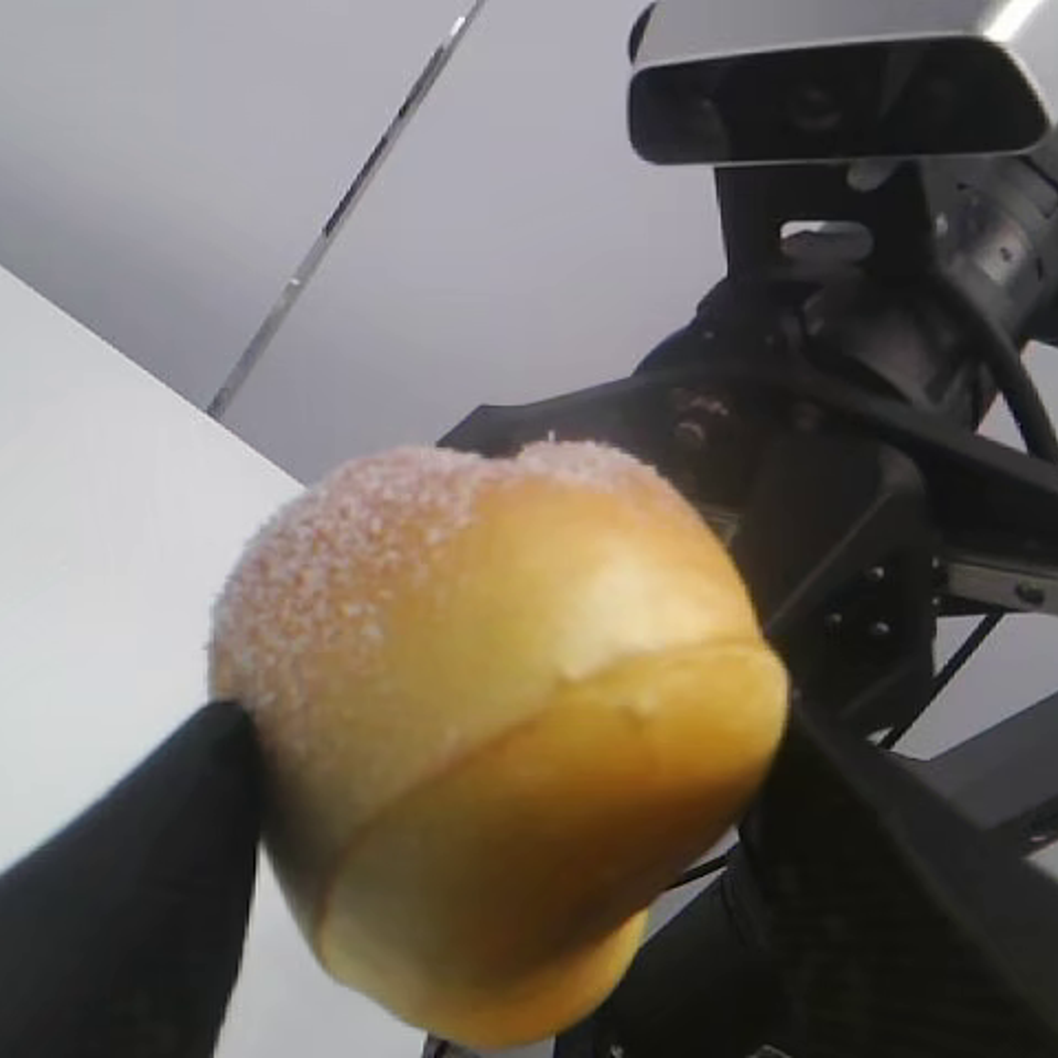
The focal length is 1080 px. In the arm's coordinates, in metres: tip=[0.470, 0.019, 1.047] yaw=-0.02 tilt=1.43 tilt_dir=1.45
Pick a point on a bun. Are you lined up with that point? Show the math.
Bun: pixel (490, 706)
Going straight down, the gripper lands: below the image
Offset right in the image ~ -0.019 m
Offset up in the image ~ -0.020 m (measured parallel to the ground, though from here the point appears above the landing spot)
Image right, in the arm's axes = (cos(yaw), sin(yaw)) = (cos(-0.02), sin(-0.02)) = (1.000, -0.020)
Image up, in the arm's axes = (-sin(yaw), cos(yaw)) = (0.020, 1.000)
Move = offset right * image right + offset up * image up = -0.019 * (1.000, -0.020) + (-0.020) * (0.020, 1.000) = (-0.019, -0.020) m
Target = tip + move = (0.470, 0.019) + (-0.019, -0.020) = (0.451, -0.001) m
Distance to move = sqrt((-0.019)**2 + (-0.020)**2) = 0.028 m
Lined up (within 0.02 m)? 0.028 >= 0.02, so no
